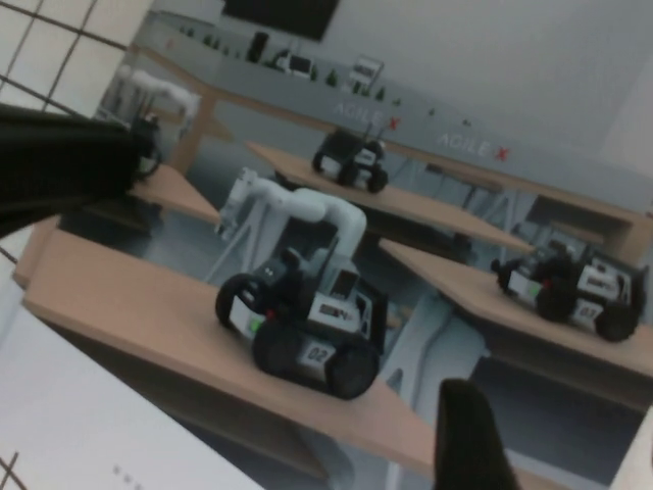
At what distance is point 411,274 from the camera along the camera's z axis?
19.6 centimetres

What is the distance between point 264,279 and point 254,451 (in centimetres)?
5.7

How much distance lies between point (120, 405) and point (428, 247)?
13.1 centimetres

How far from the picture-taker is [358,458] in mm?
190

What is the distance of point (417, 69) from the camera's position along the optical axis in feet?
0.685

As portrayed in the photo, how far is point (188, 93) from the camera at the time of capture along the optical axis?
25.2 centimetres

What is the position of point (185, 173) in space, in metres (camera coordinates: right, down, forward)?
(-0.054, -0.034, 0.243)

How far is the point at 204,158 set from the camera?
0.788 ft

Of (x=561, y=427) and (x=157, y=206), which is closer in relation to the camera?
(x=561, y=427)

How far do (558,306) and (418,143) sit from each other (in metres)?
0.068

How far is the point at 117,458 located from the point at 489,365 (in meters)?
0.142

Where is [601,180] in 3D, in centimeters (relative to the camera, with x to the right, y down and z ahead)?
(8.0, -2.3, 18.1)

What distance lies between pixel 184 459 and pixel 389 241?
0.344ft

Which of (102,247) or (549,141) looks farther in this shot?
(102,247)

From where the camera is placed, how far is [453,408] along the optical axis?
10.1cm

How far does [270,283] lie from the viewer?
0.694 feet

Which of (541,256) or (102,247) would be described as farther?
(102,247)

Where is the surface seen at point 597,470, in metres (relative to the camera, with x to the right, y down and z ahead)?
(0.073, 0.056, 0.167)

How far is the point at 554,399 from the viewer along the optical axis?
174 mm

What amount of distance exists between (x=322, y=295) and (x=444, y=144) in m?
0.063

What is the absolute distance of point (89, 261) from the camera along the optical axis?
256mm
